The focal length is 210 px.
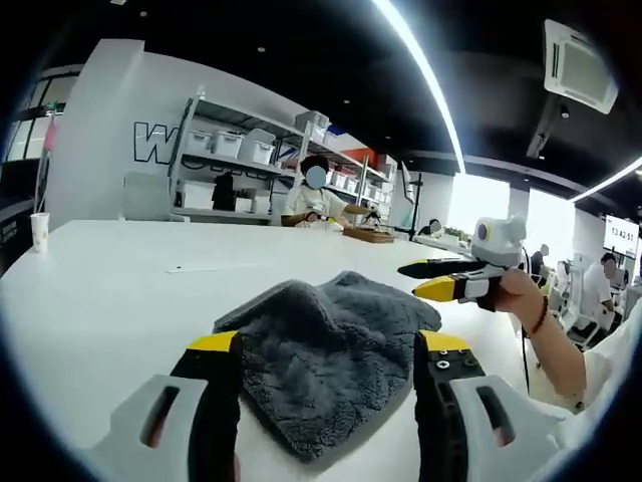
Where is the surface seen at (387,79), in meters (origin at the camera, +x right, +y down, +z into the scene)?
(0.910, -2.324, 2.304)

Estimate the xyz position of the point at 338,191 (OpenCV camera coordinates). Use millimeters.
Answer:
(227, -814, 3405)

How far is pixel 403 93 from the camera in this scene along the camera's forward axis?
253.5 centimetres

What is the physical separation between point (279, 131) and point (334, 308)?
265.6 centimetres

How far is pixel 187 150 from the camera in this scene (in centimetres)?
170.0

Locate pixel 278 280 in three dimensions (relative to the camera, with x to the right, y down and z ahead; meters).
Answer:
(-0.096, 0.082, 0.427)

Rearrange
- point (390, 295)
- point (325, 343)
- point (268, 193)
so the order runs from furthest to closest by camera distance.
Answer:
1. point (268, 193)
2. point (390, 295)
3. point (325, 343)

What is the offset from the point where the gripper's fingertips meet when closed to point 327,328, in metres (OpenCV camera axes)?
(0.005, 0.035, 0.069)

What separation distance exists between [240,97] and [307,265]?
281.6cm

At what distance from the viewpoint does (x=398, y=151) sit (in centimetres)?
475.9

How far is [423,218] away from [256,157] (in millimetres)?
4408

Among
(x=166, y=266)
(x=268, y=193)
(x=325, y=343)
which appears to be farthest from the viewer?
(x=268, y=193)

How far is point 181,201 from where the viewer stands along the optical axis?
1838 millimetres

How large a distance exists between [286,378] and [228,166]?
2478mm

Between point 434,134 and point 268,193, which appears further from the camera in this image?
point 434,134

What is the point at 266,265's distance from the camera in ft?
1.684

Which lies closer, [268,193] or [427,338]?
[427,338]

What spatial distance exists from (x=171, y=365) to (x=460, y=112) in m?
4.080

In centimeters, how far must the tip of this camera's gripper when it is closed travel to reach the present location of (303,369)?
6.1

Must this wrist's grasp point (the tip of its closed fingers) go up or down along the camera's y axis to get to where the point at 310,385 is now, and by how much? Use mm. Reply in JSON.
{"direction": "down", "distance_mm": 57}

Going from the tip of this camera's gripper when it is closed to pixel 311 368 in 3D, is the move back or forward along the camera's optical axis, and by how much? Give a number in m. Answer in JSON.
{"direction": "forward", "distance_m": 0.028}

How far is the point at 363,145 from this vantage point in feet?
14.627

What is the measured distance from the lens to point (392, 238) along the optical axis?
1.510 metres

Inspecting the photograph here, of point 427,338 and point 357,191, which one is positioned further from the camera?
point 357,191

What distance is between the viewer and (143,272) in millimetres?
286

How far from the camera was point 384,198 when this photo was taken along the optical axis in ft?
15.151

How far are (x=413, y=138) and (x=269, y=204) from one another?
3.473 metres
